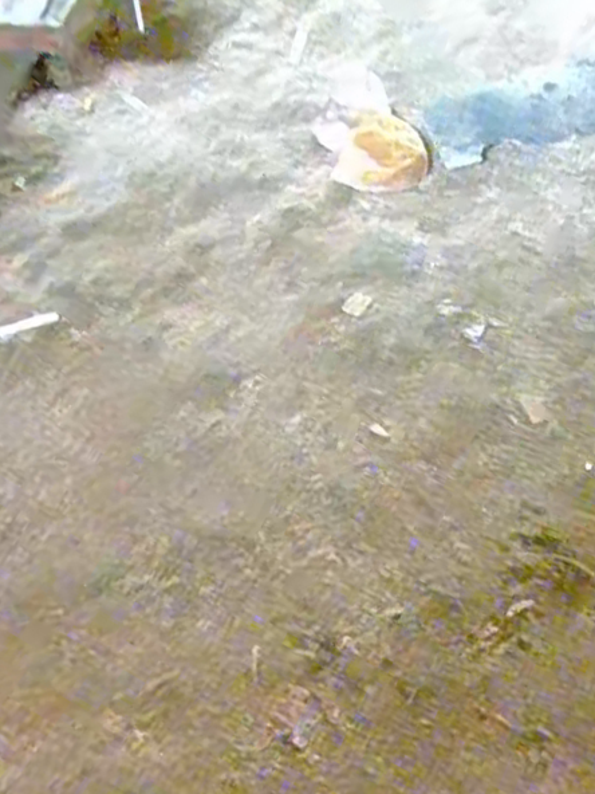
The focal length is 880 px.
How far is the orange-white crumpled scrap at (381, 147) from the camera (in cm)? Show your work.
Opposite edges: (334, 166), (431, 166)
Real size: about 11.6 cm
Size in the image = 431 - 334 = 97 px
Distance = focal length * real size / size in the image = 880 * 11.6 / 97 = 105.2 cm
